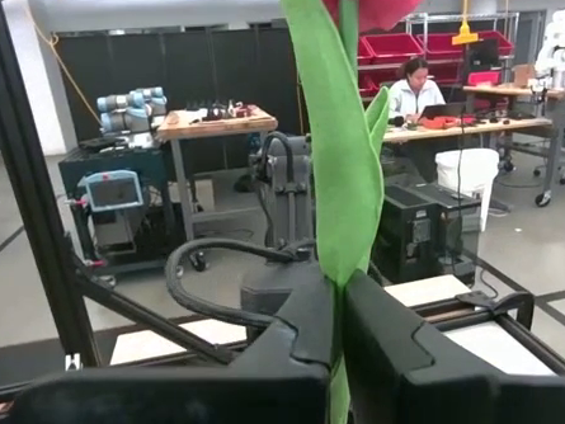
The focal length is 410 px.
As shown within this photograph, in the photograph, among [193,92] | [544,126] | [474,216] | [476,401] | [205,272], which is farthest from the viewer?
[193,92]

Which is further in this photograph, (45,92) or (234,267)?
(45,92)

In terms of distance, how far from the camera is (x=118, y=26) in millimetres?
4328

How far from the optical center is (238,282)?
2.70 metres

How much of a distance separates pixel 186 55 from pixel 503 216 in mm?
3479

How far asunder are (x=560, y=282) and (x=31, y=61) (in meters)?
5.23

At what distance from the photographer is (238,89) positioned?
446.9cm

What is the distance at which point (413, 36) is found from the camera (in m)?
4.52

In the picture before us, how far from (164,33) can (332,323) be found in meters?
4.76

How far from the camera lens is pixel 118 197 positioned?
8.321ft

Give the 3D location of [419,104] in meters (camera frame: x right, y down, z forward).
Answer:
(1.187, -0.927, 3.476)

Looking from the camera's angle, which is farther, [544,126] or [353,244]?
[544,126]

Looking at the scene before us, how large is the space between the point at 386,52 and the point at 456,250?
2.72m

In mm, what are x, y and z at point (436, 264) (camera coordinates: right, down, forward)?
(934, 320, 2440)

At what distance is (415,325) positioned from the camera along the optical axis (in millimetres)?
70

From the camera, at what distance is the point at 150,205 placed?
2921 millimetres

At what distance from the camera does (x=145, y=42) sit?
427.5cm

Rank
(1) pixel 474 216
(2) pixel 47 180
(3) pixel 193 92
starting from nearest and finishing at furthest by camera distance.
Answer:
1. (2) pixel 47 180
2. (1) pixel 474 216
3. (3) pixel 193 92

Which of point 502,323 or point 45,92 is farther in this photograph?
point 45,92

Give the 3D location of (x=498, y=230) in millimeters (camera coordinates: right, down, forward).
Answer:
(1706, 145, 3144)

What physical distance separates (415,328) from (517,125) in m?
3.78

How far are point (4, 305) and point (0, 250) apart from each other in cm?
104.8

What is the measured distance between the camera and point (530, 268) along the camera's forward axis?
256.1 cm
